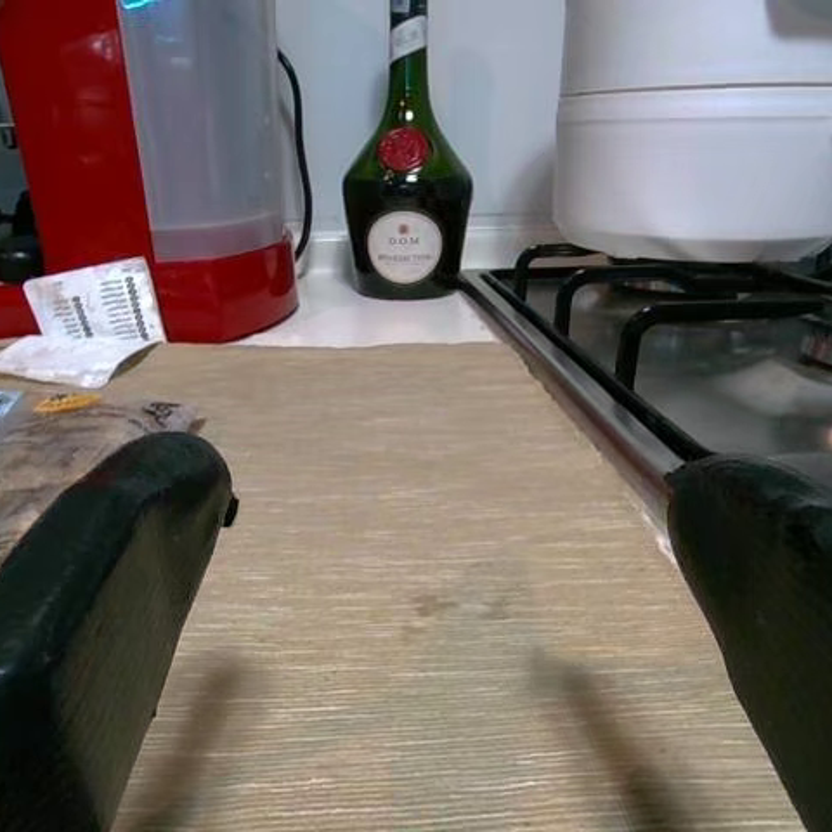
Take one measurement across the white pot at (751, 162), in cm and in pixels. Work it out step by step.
Real size ≈ 9.2 cm
Endpoints: (749, 89), (754, 260)
Size in the image = sqrt((754 - 749)^2 + (260 - 89)^2) = 171 px
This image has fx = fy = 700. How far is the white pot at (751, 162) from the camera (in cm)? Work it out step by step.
Depth = focal length * real size / size in the image = 700 * 9.2 / 171 = 37.7 cm
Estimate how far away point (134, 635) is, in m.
0.073
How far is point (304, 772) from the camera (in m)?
0.128
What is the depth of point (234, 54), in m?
0.389
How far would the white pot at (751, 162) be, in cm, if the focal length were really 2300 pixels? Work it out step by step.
Depth = focal length * real size / size in the image = 2300 * 9.2 / 171 = 123.7 cm
